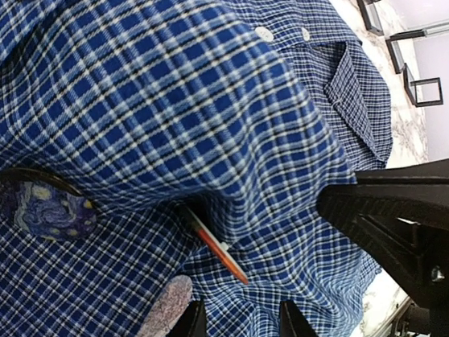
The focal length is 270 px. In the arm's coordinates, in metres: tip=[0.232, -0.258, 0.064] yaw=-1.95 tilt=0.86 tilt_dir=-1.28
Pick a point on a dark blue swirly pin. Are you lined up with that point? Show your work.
Dark blue swirly pin: pixel (39, 202)
Spot straight below the gripper: (186, 284)
Error right in the image ≈ -0.065 m
Error up in the image ≈ 0.042 m
Image right, in the arm's axes = (cos(yaw), sin(yaw)) = (cos(-1.95), sin(-1.95)) = (-0.370, -0.929)
Image up, in the arm's axes = (-sin(yaw), cos(yaw)) = (0.929, -0.370)
Move = error right × image right + error up × image up = -0.065 × (-0.370, -0.929) + 0.042 × (0.929, -0.370) = (0.063, 0.045) m
Target = tip + move = (0.232, -0.258) + (0.063, 0.045) = (0.295, -0.213) m
Distance to move = √(0.063² + 0.045²) = 0.077 m
Lined up (within 0.02 m)? 0.077 ≥ 0.02, so no
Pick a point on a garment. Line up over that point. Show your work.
Garment: pixel (133, 85)
Spot straight below the gripper: (186, 284)
Error right in the image ≈ -0.043 m
Error up in the image ≈ 0.072 m
Image right, in the arm's axes = (cos(yaw), sin(yaw)) = (cos(-1.95), sin(-1.95)) = (-0.370, -0.929)
Image up, in the arm's axes = (-sin(yaw), cos(yaw)) = (0.929, -0.370)
Move = error right × image right + error up × image up = -0.043 × (-0.370, -0.929) + 0.072 × (0.929, -0.370) = (0.083, 0.013) m
Target = tip + move = (0.232, -0.258) + (0.083, 0.013) = (0.315, -0.245) m
Distance to move = √(0.083² + 0.013²) = 0.084 m
Lined up before the move (within 0.02 m)? 0.084 ≥ 0.02, so no
